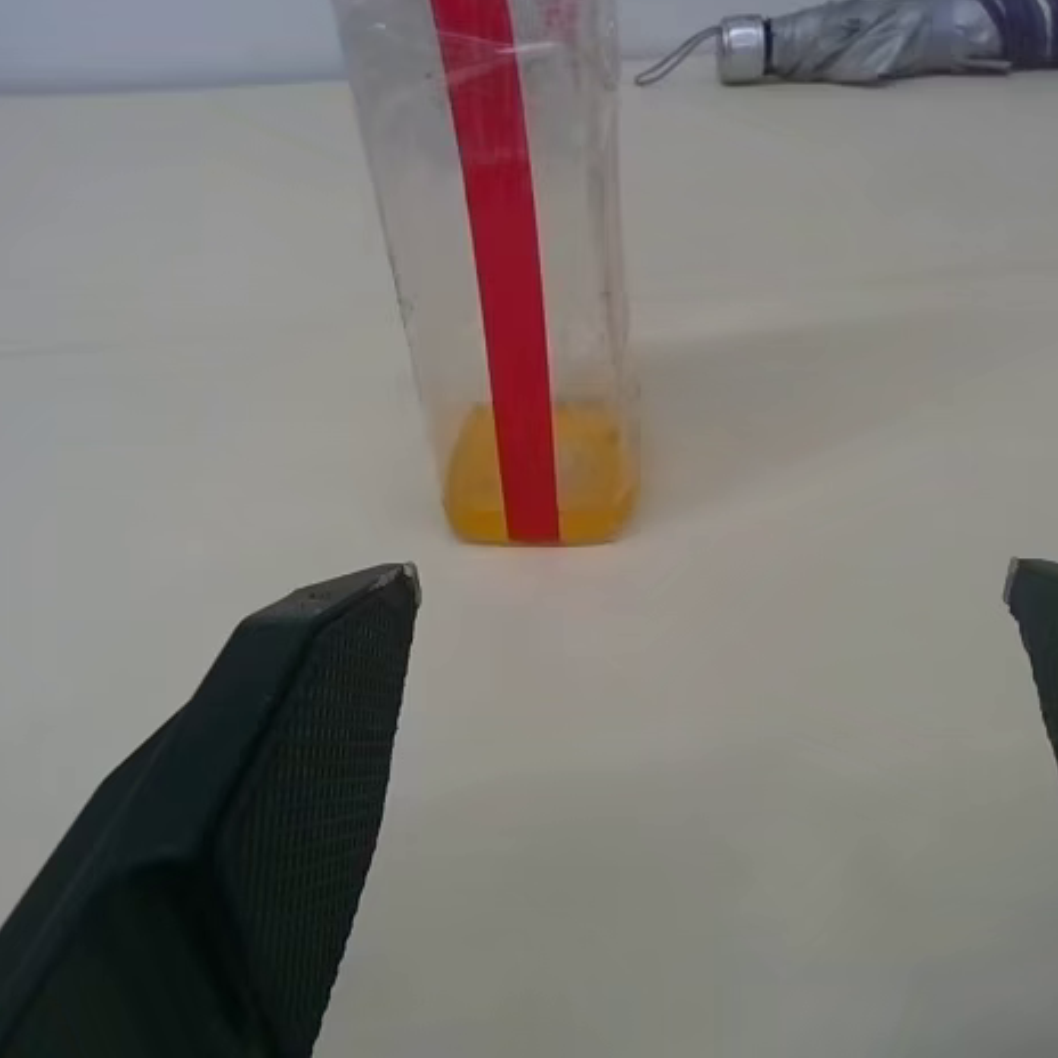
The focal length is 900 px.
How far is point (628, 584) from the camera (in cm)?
19.4
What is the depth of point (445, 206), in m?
0.165
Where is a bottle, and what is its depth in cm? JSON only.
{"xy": [482, 64], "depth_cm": 15.2}
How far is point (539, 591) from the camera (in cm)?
19.4
